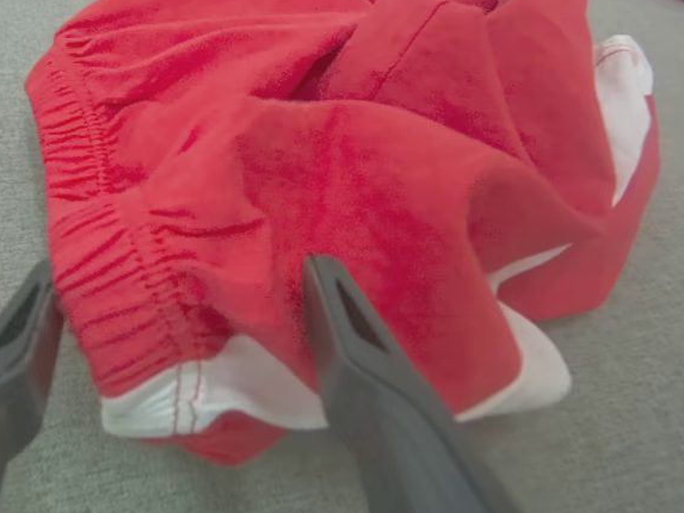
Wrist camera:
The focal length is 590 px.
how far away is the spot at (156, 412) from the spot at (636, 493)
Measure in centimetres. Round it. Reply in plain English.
Somewhere around 15 cm.

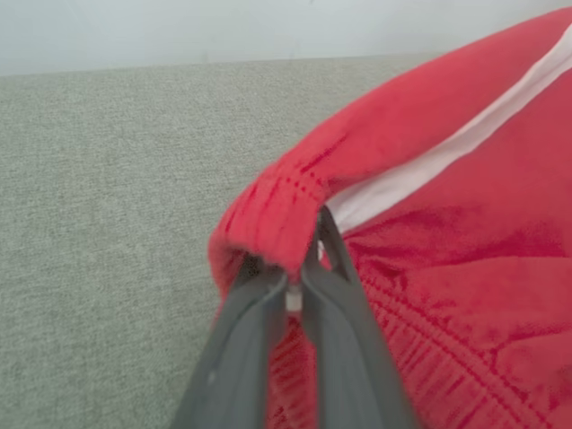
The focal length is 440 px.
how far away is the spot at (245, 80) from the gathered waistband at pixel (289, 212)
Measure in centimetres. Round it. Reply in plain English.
Somewhere around 24 cm.

